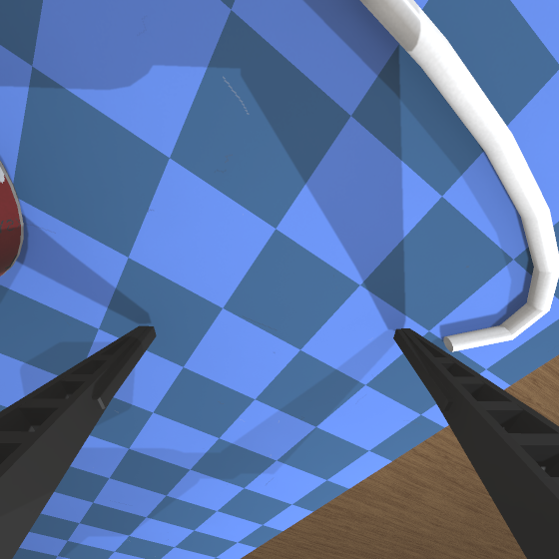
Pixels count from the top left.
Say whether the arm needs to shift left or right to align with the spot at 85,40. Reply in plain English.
Hmm, left.
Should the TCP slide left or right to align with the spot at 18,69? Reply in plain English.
The spot at 18,69? left.
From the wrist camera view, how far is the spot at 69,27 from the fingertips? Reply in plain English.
About 0.111 m.
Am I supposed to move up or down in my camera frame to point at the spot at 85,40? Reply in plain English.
Shift up, then it points at the spot at 85,40.
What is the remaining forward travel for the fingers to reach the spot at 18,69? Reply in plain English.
Looks like 0.005 m.
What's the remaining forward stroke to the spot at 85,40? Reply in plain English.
Still 0.005 m.
